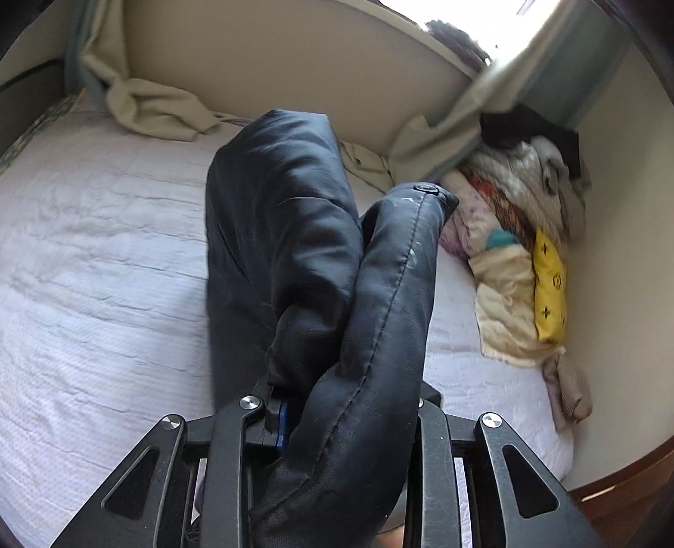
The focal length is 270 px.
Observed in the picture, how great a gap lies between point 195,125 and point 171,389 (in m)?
0.64

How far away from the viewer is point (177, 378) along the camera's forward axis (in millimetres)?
237

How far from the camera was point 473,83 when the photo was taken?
1.925 feet

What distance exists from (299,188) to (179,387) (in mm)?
254

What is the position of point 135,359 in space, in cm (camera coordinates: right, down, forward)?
(-22.6, 9.4, 22.3)

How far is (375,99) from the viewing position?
708 millimetres

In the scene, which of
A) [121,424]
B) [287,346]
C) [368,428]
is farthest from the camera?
[121,424]

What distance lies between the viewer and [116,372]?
201 mm

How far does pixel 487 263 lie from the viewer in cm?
61.1

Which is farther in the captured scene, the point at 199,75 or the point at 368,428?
the point at 199,75

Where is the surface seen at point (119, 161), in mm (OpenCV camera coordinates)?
(-451, -244, 378)

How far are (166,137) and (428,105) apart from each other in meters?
0.79

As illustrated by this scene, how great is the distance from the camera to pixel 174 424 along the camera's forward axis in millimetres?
60

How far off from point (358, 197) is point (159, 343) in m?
0.57

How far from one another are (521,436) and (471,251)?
1.553ft

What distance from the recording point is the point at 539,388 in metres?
0.49

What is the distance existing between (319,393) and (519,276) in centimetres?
71.0

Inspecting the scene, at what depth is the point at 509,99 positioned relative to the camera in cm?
54.7

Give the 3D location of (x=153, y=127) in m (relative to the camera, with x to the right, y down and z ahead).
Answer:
(-0.452, -0.374, 0.467)

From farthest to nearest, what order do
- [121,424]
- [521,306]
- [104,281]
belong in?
[521,306] → [104,281] → [121,424]

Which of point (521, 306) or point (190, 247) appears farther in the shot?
point (521, 306)

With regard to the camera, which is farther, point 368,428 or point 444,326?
point 444,326

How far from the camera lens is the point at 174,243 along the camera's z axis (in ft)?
1.13
